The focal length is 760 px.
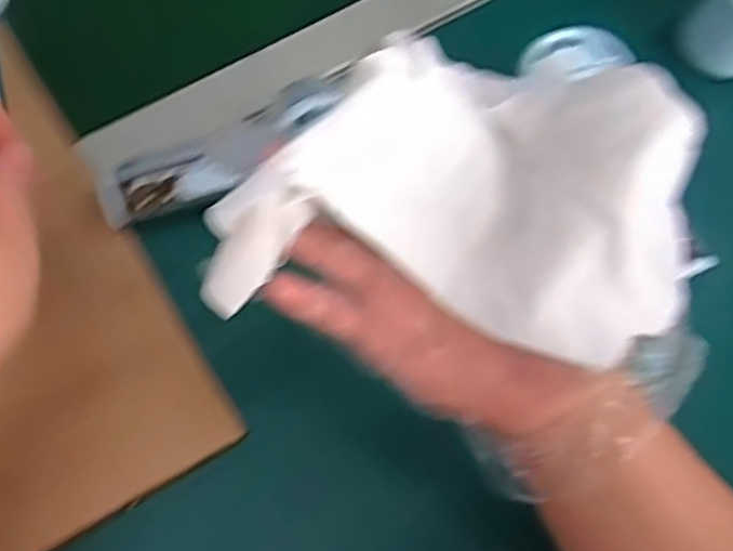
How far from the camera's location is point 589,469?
1.074 ft

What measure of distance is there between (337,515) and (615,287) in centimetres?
20.1

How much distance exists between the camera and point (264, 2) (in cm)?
135.3

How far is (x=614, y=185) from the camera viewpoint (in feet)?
0.895

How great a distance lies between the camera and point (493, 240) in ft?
0.928

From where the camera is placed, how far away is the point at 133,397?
39.6 centimetres

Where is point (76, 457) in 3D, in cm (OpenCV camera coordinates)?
(-15.6, 9.8, 38.4)

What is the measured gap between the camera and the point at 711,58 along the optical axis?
529 mm

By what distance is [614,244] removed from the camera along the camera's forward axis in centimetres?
27.4

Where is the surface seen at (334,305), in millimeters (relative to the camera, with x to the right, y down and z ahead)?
(-15, 14, 314)

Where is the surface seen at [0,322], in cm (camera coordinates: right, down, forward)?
(-14.4, 1.9, 27.9)

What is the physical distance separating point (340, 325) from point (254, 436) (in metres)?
0.121

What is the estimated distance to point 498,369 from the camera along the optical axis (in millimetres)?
311

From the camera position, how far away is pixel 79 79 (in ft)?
4.841
